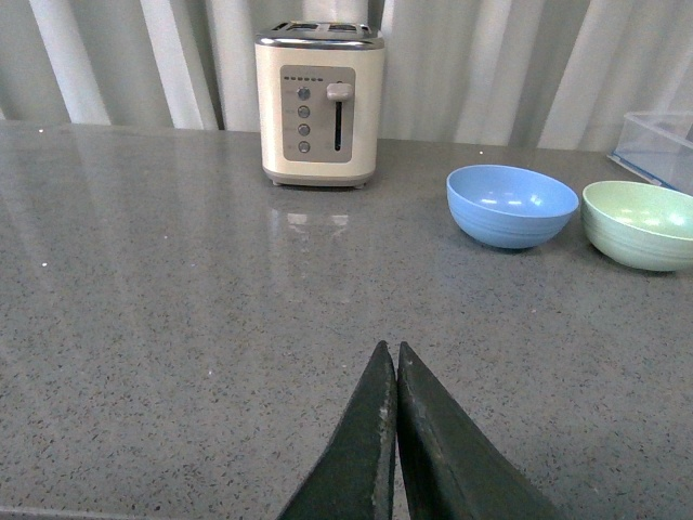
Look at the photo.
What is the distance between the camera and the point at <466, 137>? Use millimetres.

776 mm

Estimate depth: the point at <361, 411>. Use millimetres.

75 mm

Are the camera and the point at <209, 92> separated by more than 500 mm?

Yes

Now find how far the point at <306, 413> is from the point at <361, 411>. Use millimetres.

210 mm

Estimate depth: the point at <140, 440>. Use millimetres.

251 mm

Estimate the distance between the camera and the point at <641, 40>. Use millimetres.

677 mm

